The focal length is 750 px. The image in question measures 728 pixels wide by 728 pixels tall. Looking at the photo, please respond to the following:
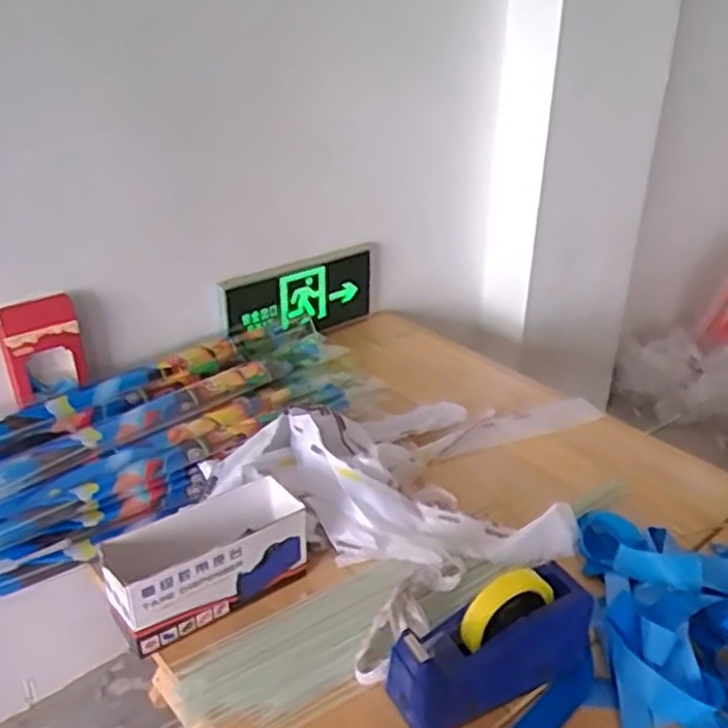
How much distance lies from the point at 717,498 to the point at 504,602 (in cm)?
45.8

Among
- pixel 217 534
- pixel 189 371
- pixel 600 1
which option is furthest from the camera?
pixel 600 1

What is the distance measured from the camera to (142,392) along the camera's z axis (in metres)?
1.07

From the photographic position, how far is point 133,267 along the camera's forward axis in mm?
1117

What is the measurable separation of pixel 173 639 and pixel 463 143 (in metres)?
1.05

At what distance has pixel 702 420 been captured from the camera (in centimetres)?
200.6

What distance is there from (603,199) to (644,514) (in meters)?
0.83

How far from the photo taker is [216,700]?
0.73 metres

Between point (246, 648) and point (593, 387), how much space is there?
1296mm

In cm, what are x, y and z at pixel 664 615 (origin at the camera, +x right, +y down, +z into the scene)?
(30.9, 25.9, 76.9)

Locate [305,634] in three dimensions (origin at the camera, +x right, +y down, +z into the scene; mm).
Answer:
(-62, 288, 798)

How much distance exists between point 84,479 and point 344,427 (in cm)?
35.2

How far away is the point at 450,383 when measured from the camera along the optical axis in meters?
1.40

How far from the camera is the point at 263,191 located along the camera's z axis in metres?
1.17

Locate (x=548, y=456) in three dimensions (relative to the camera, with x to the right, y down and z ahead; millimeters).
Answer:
(260, 130, 1055)

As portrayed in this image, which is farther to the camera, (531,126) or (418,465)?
(531,126)

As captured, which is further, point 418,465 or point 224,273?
point 224,273

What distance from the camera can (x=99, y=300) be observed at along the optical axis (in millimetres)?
1111

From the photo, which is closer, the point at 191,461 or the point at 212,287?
the point at 191,461

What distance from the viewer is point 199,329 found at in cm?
124.7

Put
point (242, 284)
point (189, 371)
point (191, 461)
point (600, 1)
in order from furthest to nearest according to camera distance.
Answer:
point (600, 1)
point (242, 284)
point (189, 371)
point (191, 461)

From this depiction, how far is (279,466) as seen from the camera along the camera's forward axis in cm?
98.7

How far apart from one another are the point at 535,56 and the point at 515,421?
0.69m
